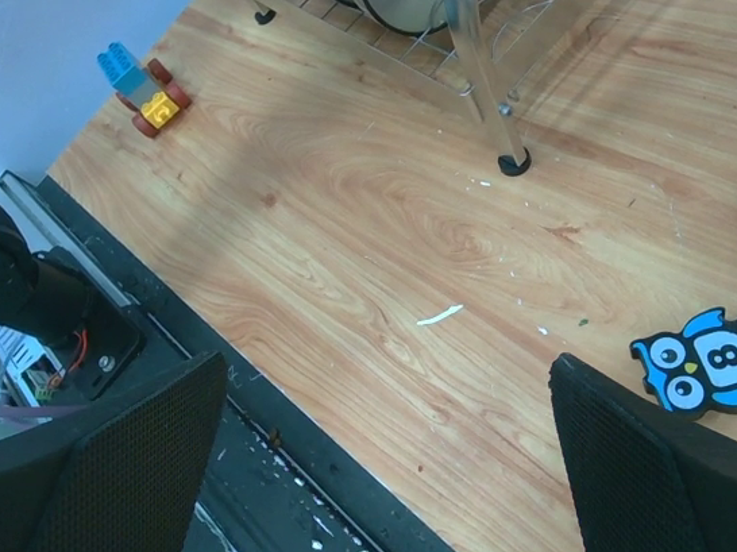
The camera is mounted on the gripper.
Say someone nudges the owl block at (714, 365) straight away from the middle of the picture. Would it slide right or left?
right
Would a small move of the gripper to the camera's left take it farther from the owl block at (714, 365)?
yes
